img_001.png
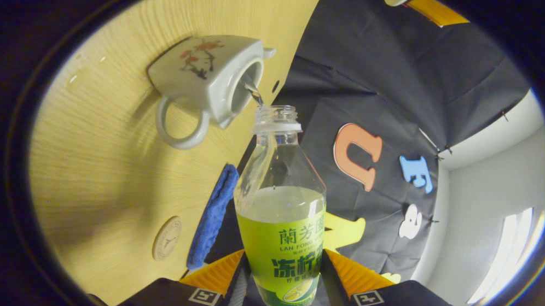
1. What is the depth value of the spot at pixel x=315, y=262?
Around 9.7 centimetres.
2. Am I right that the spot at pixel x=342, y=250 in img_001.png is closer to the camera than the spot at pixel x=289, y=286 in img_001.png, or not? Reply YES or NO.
NO
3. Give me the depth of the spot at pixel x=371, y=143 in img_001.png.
I'd say 86.6 centimetres.
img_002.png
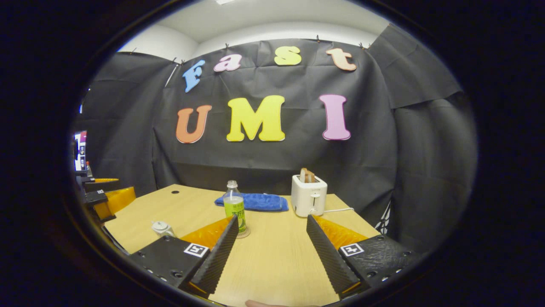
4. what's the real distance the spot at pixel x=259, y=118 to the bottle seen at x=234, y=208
Estimated: 61.6 centimetres.
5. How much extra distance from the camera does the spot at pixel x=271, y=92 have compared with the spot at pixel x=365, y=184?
That's about 12.1 centimetres.
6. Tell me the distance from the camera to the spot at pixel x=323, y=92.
74.1 centimetres from the camera.
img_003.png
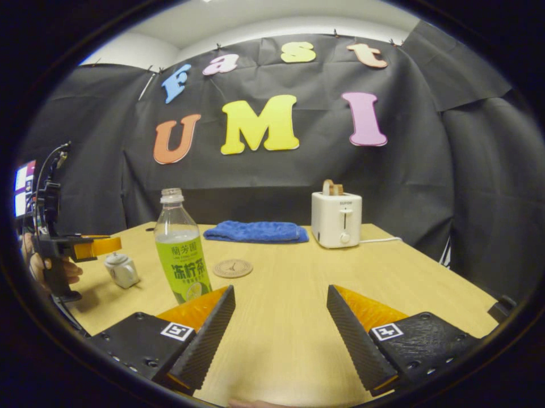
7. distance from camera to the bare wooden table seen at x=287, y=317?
Close to 21.8 centimetres.
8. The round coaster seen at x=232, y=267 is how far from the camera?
38.7 centimetres, roughly.
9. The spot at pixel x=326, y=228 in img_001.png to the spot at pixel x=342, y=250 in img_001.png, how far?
Roughly 17.6 centimetres in a straight line.
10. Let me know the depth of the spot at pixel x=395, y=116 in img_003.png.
Roughly 59.4 centimetres.
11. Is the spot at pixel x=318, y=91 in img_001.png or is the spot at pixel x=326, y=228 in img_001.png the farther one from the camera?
The spot at pixel x=318, y=91 in img_001.png is further away.
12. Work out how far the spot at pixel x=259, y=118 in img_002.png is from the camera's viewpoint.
The depth is 80.1 centimetres.
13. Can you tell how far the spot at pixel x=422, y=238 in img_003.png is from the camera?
Maybe 59.2 centimetres.
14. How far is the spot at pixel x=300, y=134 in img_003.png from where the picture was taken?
The depth is 72.9 centimetres.
